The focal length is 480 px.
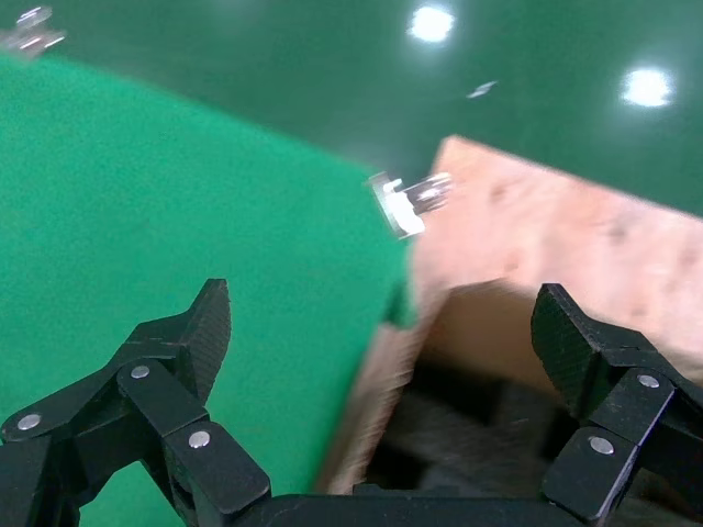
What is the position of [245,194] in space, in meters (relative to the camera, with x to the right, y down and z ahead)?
(-0.101, -0.065, 0.459)

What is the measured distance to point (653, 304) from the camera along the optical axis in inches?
16.29

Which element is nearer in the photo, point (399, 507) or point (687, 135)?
point (399, 507)

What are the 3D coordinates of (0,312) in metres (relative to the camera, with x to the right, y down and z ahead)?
(-0.325, 0.045, 0.441)

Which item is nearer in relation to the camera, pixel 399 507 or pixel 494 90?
pixel 399 507

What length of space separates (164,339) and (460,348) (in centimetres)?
32.2

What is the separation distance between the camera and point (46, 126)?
492 millimetres

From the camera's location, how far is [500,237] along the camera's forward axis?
0.438 m

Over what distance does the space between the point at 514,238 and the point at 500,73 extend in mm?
174

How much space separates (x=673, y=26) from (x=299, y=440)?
1.756ft

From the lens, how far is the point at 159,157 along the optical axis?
47.5cm

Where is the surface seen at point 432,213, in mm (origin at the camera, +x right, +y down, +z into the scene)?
(75, -47, 448)

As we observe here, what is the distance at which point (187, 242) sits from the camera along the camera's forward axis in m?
0.450

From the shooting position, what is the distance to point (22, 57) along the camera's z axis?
0.516m

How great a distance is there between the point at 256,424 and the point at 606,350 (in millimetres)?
338

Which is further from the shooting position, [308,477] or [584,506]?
[308,477]

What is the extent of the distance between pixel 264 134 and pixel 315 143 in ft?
0.169

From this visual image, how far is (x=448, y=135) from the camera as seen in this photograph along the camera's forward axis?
0.467 metres

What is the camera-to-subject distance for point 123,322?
435mm

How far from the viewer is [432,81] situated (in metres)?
0.481

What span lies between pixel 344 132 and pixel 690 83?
0.339m
